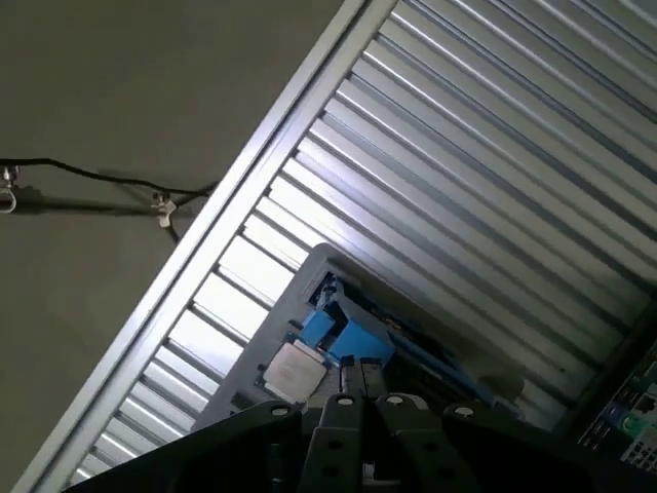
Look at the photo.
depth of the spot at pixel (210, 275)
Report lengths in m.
Approximately 0.349 m

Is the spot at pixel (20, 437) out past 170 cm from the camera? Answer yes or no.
No

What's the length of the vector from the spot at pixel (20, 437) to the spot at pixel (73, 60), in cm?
Approximately 108.6 cm

